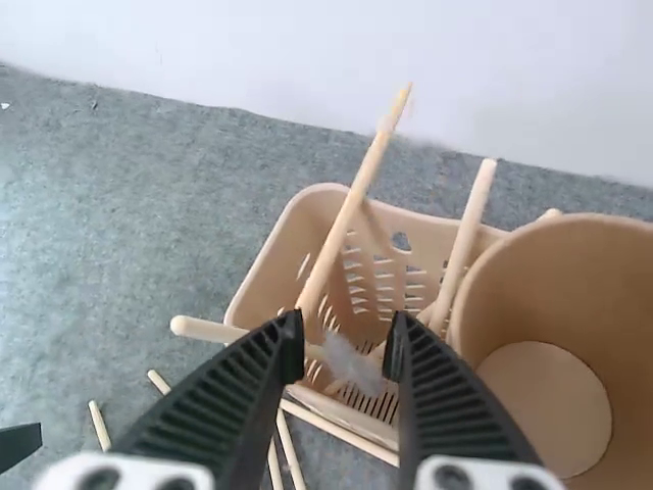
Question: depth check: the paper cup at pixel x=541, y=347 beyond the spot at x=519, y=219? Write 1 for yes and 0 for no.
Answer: 0

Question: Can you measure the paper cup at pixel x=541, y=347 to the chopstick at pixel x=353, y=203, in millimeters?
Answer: 98

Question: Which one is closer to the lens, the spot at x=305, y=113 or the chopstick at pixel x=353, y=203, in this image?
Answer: chopstick at pixel x=353, y=203

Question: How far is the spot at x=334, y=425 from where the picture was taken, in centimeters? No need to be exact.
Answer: 28

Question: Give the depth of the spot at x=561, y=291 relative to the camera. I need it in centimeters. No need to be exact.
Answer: 16

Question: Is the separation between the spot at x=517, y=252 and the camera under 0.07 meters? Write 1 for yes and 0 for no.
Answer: 0

